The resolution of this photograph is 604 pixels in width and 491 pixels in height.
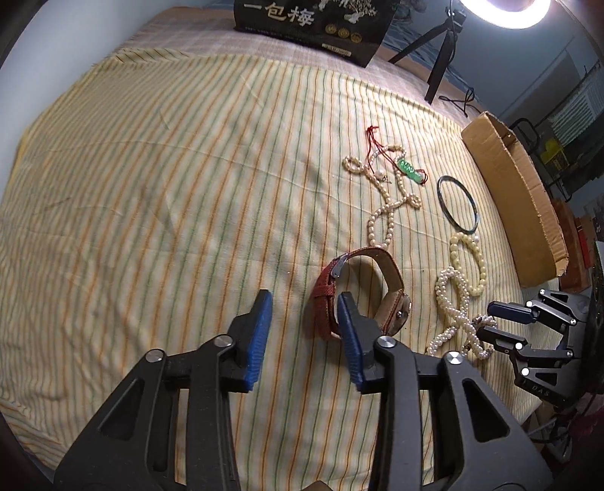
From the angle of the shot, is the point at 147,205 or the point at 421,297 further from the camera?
the point at 421,297

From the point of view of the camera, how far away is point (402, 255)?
0.553 feet

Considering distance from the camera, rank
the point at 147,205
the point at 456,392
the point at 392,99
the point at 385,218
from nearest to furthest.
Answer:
1. the point at 456,392
2. the point at 147,205
3. the point at 385,218
4. the point at 392,99

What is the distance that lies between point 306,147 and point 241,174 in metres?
0.059

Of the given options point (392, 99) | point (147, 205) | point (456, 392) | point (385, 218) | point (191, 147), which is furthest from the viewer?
point (392, 99)

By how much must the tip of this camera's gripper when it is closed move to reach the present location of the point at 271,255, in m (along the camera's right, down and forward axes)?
(-0.018, -0.025, 0.011)

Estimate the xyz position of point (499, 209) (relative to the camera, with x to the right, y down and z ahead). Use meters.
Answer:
(0.277, -0.041, 0.237)

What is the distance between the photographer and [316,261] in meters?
0.148

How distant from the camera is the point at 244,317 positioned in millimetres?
95

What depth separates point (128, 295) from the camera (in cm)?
10.7

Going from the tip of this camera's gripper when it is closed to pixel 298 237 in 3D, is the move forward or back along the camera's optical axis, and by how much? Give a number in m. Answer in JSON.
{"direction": "forward", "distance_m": 0.019}

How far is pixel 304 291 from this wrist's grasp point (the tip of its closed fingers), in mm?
9

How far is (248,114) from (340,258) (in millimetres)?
144

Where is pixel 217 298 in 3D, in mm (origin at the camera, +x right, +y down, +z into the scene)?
(-48, 34, 124)

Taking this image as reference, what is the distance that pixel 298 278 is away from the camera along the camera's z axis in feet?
0.463

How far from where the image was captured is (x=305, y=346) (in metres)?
0.127

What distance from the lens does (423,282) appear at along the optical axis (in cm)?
16.5

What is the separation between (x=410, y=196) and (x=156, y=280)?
206 mm

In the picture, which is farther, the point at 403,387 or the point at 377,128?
the point at 377,128

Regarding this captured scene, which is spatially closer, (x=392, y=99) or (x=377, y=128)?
(x=377, y=128)

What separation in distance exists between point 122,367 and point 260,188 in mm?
149

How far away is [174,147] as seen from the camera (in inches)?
5.77

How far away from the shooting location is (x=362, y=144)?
20.2 centimetres

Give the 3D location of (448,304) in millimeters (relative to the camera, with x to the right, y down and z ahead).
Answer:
(119, 54, 157)

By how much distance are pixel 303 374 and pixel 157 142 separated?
0.193m

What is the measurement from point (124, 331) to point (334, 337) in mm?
126

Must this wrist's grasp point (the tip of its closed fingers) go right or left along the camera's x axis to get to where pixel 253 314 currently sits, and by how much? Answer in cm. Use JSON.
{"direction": "left", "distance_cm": 2.1}
